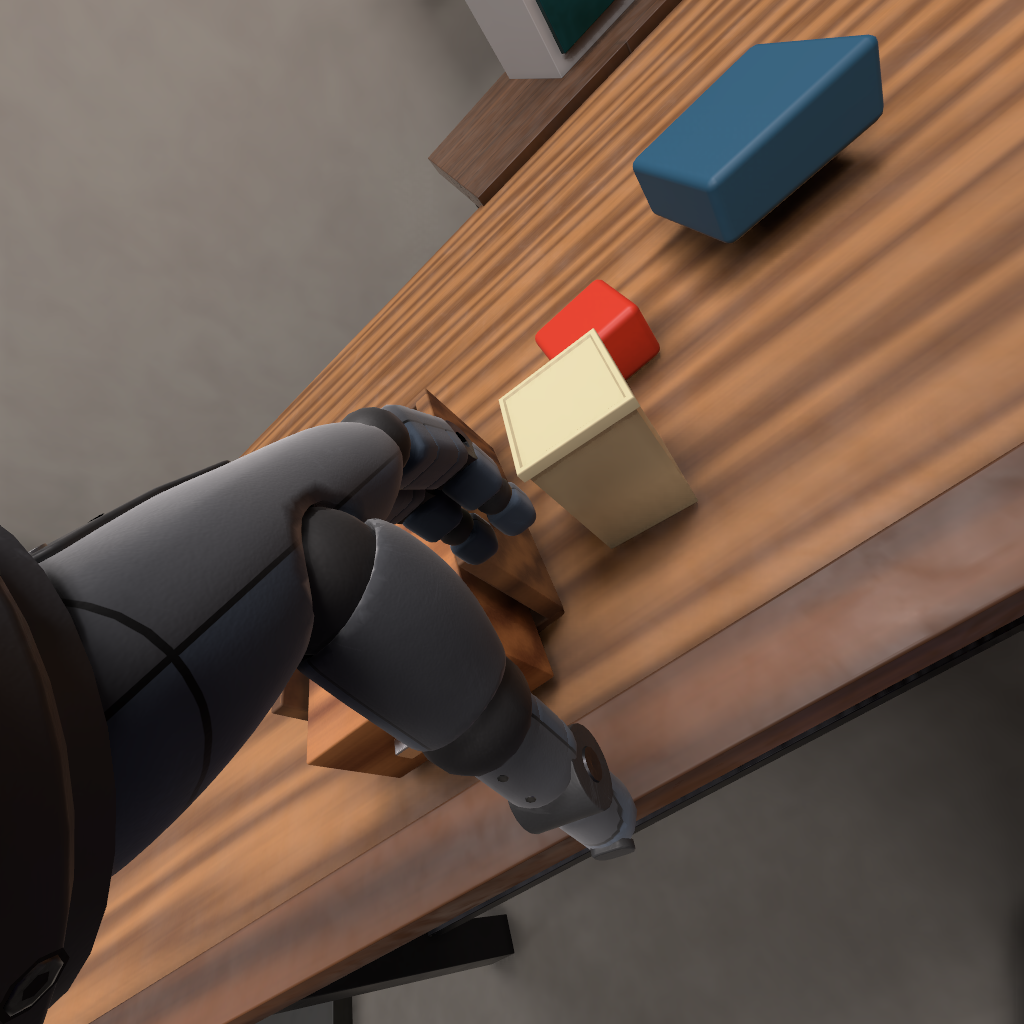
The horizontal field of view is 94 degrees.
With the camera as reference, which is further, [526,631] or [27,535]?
[27,535]

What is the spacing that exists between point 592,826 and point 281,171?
7.164 feet

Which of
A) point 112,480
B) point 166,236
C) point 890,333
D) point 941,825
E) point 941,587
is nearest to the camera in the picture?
point 941,587

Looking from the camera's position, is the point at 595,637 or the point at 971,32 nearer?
the point at 595,637

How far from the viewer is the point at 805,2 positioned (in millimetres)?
581

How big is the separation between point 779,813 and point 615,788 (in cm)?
105.3

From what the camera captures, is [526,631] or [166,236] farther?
[166,236]

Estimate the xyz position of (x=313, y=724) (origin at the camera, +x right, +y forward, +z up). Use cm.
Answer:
(-13.9, 33.5, -14.9)

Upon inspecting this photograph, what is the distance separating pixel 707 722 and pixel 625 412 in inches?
6.52

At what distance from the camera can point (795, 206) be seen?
0.43 meters

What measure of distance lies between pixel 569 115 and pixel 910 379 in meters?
0.91

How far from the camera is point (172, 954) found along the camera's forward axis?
453mm

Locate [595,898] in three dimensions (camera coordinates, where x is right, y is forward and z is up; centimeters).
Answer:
(17.7, 101.4, -81.9)

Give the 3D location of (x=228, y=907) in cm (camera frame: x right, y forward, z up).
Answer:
(-25.9, 43.8, -36.2)

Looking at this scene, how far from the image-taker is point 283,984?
12.32 inches

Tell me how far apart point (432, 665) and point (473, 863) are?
26.7cm

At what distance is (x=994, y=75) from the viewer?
0.36 metres

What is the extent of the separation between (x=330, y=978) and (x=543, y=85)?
1445 millimetres

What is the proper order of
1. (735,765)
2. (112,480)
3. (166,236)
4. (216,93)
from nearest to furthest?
(735,765) → (216,93) → (166,236) → (112,480)

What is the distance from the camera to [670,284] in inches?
18.89

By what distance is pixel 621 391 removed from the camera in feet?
0.88

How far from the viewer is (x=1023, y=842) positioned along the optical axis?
28.04 inches

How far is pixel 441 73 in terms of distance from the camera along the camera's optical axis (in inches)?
64.09
